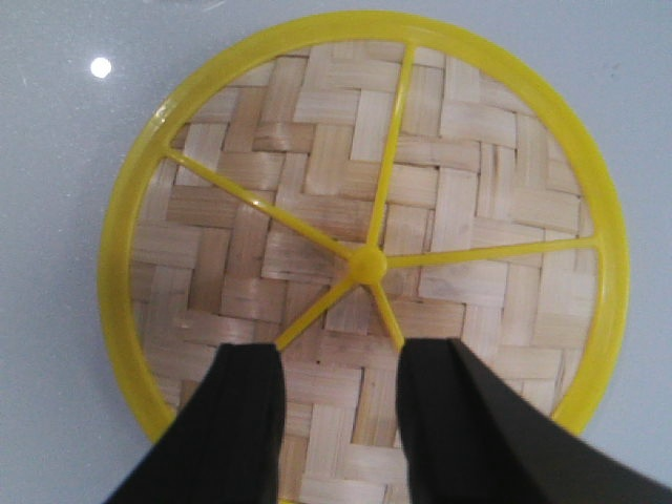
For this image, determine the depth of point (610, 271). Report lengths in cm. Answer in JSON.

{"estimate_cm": 21.4}

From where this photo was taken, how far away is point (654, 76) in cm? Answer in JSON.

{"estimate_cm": 24.6}

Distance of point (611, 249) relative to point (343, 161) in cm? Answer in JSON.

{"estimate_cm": 11.7}

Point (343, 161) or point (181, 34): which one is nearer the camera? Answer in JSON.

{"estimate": "point (343, 161)"}

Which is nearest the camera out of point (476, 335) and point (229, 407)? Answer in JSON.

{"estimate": "point (229, 407)"}

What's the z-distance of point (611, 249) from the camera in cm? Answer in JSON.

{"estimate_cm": 21.5}

